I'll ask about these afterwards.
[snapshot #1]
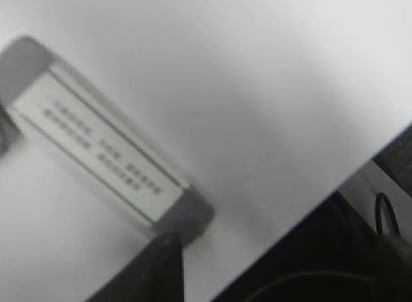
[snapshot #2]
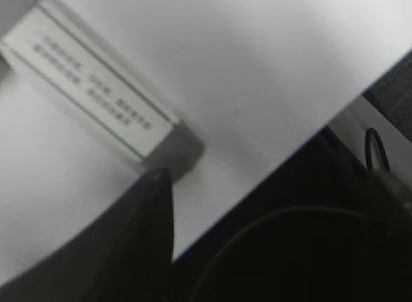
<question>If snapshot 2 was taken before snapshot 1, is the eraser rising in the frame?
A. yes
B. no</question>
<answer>B. no</answer>
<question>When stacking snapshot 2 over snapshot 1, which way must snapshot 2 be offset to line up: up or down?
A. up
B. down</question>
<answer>B. down</answer>
